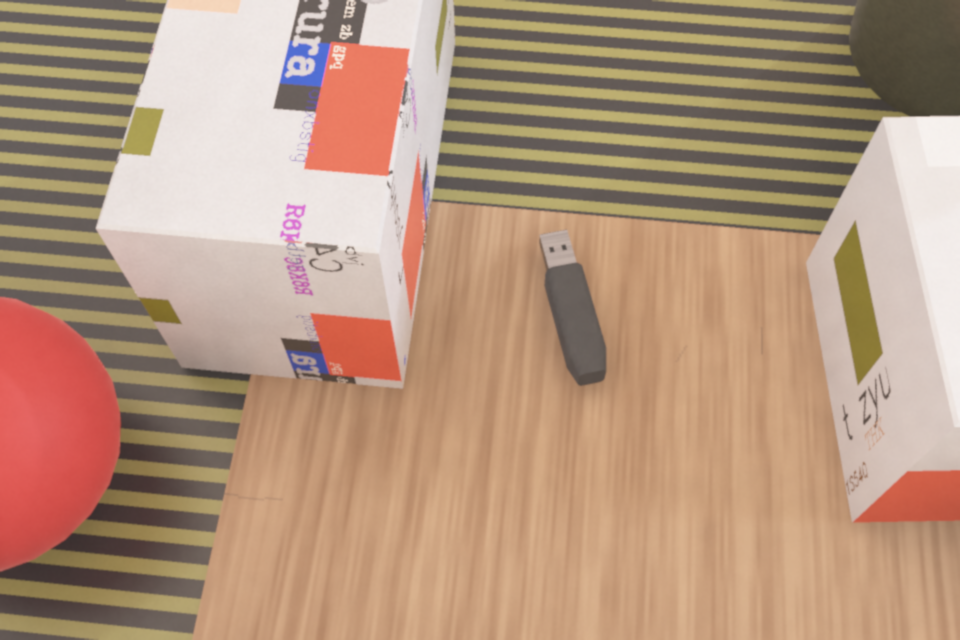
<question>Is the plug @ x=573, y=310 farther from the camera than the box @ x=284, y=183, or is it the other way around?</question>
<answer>the plug</answer>
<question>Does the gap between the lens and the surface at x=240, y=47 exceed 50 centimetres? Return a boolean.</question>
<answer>false</answer>
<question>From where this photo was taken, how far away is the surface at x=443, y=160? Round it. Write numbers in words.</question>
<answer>thirty-three centimetres</answer>
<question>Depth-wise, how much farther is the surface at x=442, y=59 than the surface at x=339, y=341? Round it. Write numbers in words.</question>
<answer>five centimetres</answer>
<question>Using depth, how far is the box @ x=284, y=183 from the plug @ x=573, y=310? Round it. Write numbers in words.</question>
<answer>nine centimetres</answer>
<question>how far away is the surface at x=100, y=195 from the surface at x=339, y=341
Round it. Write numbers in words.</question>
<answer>ten centimetres</answer>
